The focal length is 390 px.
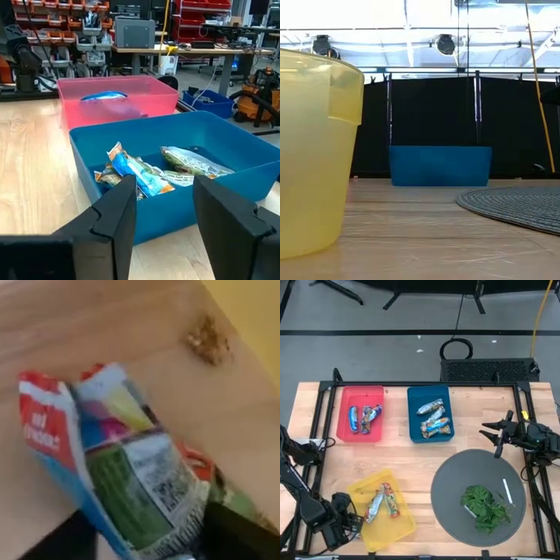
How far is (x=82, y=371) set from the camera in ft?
0.307

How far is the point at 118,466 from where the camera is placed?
8.3 cm

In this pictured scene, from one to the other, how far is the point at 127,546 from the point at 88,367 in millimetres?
43

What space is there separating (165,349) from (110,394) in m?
0.019

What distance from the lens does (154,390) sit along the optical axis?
0.318ft

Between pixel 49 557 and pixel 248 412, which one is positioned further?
pixel 248 412

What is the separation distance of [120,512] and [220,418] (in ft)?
0.120

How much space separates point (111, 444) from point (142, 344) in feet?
0.086

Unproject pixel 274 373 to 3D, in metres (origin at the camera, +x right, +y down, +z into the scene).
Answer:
(0.033, -0.011, 0.100)

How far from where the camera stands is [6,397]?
0.305ft

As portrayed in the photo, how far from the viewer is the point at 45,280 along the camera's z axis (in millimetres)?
87

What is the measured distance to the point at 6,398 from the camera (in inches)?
3.66

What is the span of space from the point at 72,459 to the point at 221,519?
1.52 inches

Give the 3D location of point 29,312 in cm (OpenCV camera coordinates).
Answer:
(-2.5, -2.4, 8.8)

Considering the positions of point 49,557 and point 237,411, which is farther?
point 237,411

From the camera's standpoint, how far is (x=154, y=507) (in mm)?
85

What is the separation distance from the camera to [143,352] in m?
0.094

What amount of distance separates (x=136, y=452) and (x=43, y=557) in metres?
0.029

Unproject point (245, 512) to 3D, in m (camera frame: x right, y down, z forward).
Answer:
(0.028, 0.025, 0.104)

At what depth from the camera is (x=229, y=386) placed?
0.099 m
